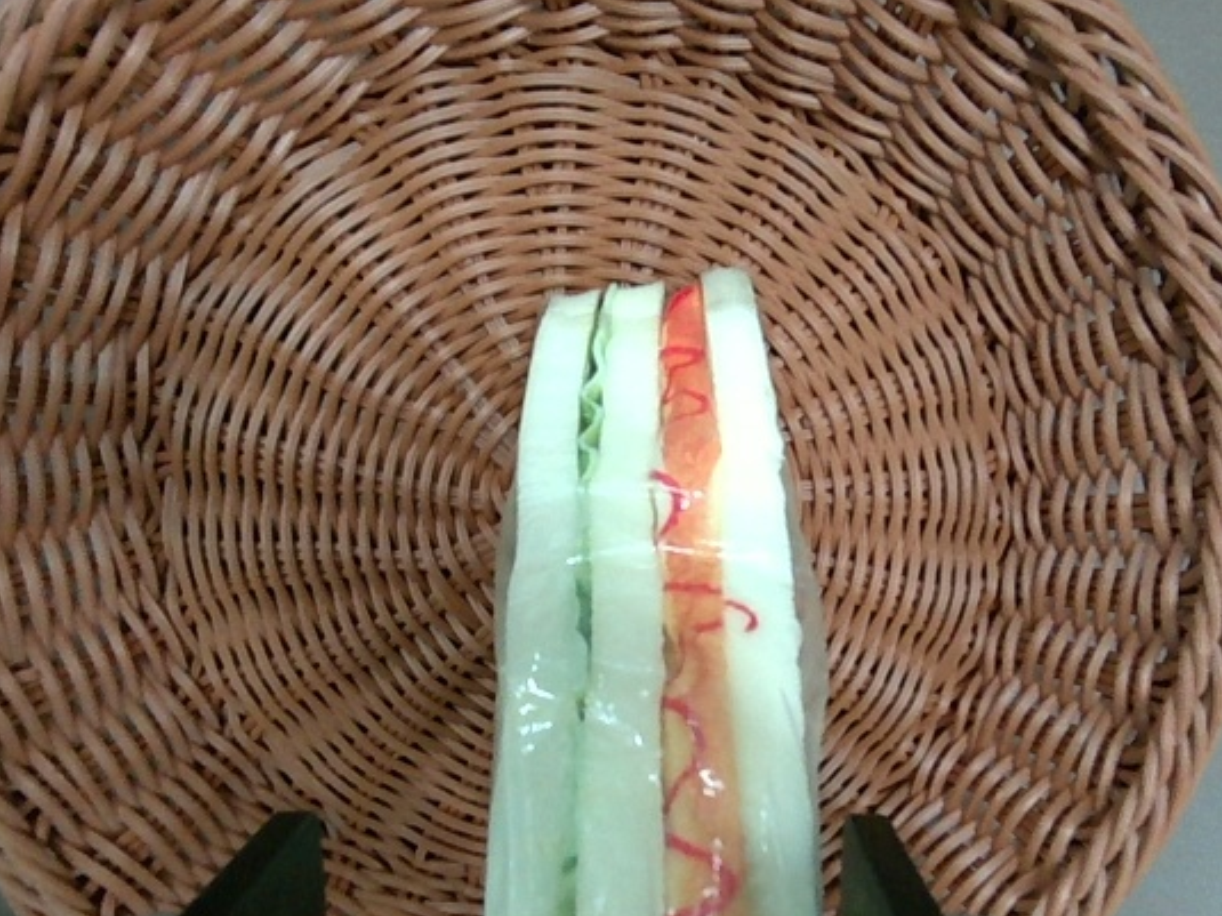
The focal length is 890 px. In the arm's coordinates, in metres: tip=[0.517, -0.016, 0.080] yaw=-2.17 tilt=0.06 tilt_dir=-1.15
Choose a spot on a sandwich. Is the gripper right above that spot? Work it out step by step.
Sandwich: at (649, 738)
Going straight down, the gripper lands at: (589, 827)
Error right in the image ≈ 0.011 m
Error up in the image ≈ 0.025 m
Image right, in the arm's axes = (cos(yaw), sin(yaw)) = (cos(-2.17), sin(-2.17)) = (-0.564, -0.826)
Image up, in the arm's axes = (-sin(yaw), cos(yaw)) = (0.826, -0.564)
Move = error right × image right + error up × image up = 0.011 × (-0.564, -0.826) + 0.025 × (0.826, -0.564) = (0.014, -0.023) m
Goal = tip + move = (0.517, -0.016) + (0.014, -0.023) = (0.531, -0.039) m
Distance to move = √(0.014² + (-0.023)²) = 0.027 m
Lined up (within 0.02 m)? 0.027 ≥ 0.02, so no
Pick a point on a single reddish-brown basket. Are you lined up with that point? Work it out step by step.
Single reddish-brown basket: at (190, 444)
Going straight down, the gripper lands at: (589, 827)
Error right in the image ≈ -0.098 m
Error up in the image ≈ 0.071 m
Image right, in the arm's axes = (cos(yaw), sin(yaw)) = (cos(-2.17), sin(-2.17)) = (-0.564, -0.826)
Image up, in the arm's axes = (-sin(yaw), cos(yaw)) = (0.826, -0.564)
Move = error right × image right + error up × image up = -0.098 × (-0.564, -0.826) + 0.071 × (0.826, -0.564) = (0.114, 0.041) m
Goal = tip + move = (0.517, -0.016) + (0.114, 0.041) = (0.631, 0.025) m
Distance to move = √(0.114² + 0.041²) = 0.121 m
Lined up (within 0.02 m)? 0.121 ≥ 0.02, so no
